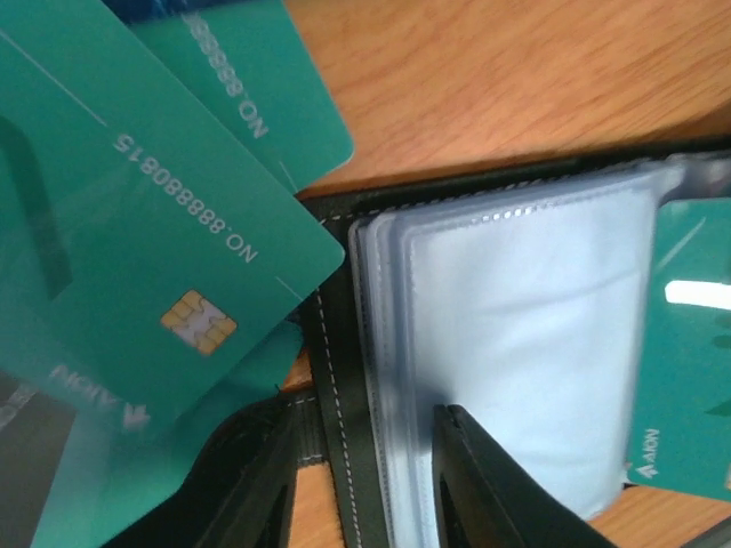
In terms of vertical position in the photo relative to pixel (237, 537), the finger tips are further up.
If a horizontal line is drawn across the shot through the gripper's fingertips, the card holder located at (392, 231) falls above it.
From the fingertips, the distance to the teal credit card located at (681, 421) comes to 7.9 cm.
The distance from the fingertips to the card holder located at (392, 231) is 4.5 cm.
